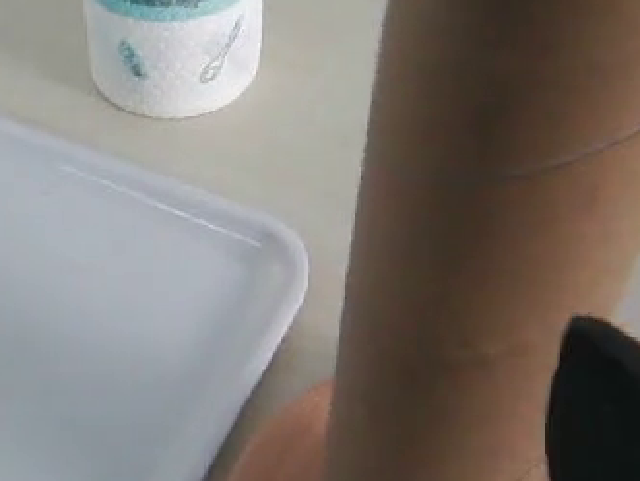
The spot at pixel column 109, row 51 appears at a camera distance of 40 cm.
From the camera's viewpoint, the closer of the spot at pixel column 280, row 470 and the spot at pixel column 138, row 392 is the spot at pixel column 280, row 470.
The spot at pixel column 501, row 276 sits 16 cm from the camera.
